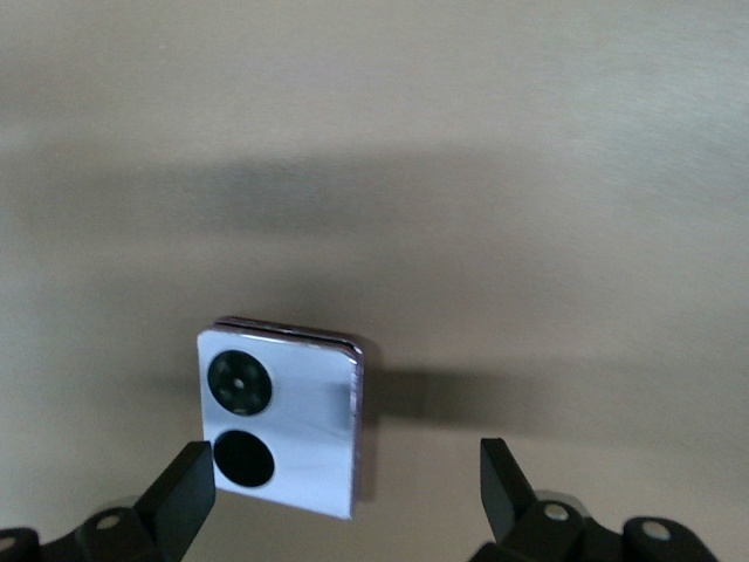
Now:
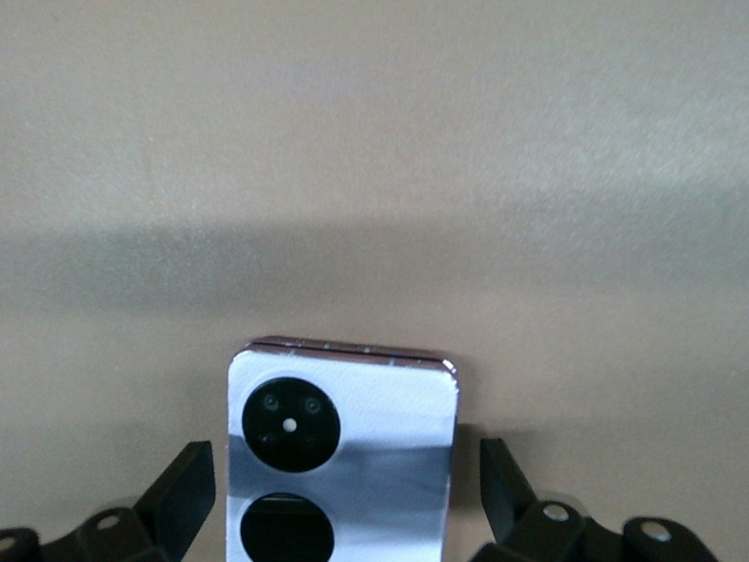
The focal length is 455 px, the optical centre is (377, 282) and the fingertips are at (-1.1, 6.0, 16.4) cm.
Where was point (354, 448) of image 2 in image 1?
[282, 402]
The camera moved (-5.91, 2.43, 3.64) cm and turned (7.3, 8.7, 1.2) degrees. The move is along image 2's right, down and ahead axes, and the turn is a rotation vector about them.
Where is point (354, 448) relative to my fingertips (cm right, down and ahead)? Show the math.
In image 1: (282, 402)
Lens distortion: small
With the camera's turn undone = (282, 402) rotated by (-7.3, -8.7, -1.2) degrees = (204, 477)
Shift in x = 204 - 354 = -150 px
Pixels from centre = 204 - 377 = -173 px
Depth = (focal length * move right - pixels from centre * move ahead) / shift = (455 * (-5.91) - (-173) * 3.64) / (-150) = (-2689.05 - (-629.72)) / (-150) = -2059.33 / (-150) = 13.7 cm
Right of the camera = (x - centre x) * depth / focal length = (354 - 377) * 13.7 / 455 = -0.7 cm
Down from the camera = (y - centre y) * depth / focal length = (448 - 282) * 13.7 / 455 = 5.0 cm
From the fingertips = (right, down, depth) - fingertips = (-0.7, 5.0, 13.7) - (-1.1, 6.0, 16.4) = (0.4, -1.0, -2.7) cm
Between the fingers? maybe
